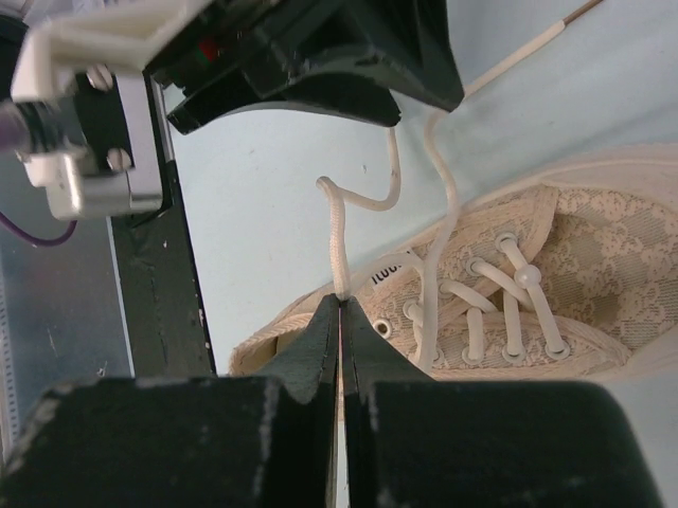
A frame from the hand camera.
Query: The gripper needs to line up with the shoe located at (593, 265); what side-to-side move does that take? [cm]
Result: 10.2 centimetres to the right
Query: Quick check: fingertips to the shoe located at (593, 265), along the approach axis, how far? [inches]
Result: About 0.8 inches
